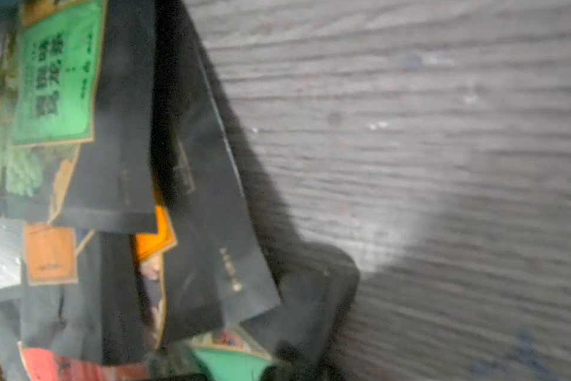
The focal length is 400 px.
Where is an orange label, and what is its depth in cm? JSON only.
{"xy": [48, 242], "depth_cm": 12.2}
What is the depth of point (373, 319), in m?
0.09
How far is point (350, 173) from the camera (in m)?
0.08
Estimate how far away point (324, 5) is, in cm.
7.6
